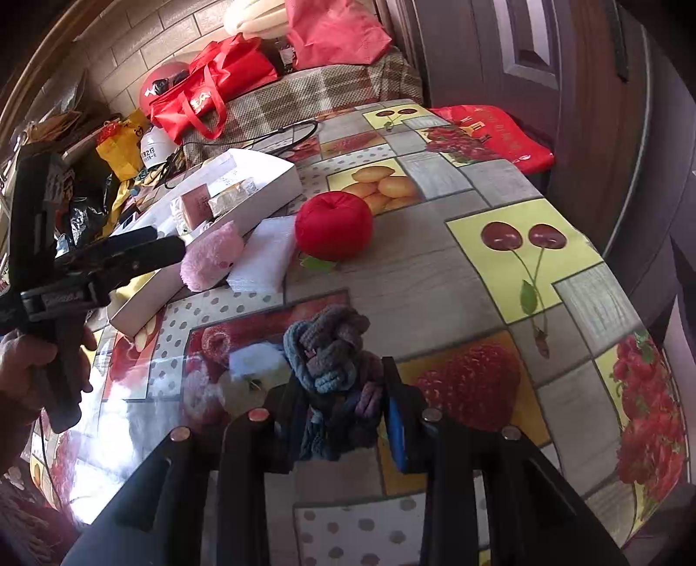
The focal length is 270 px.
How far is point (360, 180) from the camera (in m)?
0.32
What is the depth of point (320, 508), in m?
0.12
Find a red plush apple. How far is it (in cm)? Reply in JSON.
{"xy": [334, 223], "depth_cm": 20.5}
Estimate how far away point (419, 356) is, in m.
0.17
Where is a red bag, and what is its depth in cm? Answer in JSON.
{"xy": [238, 75], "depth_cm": 50.8}
